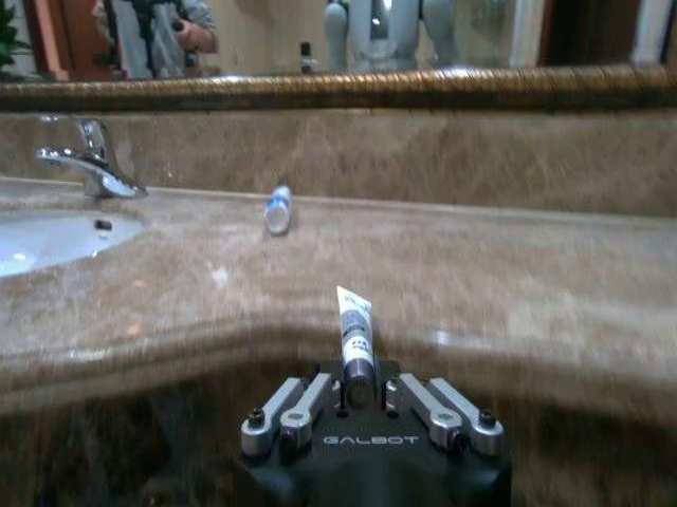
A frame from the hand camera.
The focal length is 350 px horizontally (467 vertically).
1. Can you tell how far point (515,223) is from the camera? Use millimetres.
544 mm.
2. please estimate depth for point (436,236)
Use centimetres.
49.0 cm.
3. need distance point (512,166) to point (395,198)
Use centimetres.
20.7 cm.
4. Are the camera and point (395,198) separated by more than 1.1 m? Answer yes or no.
No.
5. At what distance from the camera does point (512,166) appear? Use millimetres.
595 mm.
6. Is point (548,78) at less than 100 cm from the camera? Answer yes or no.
Yes.
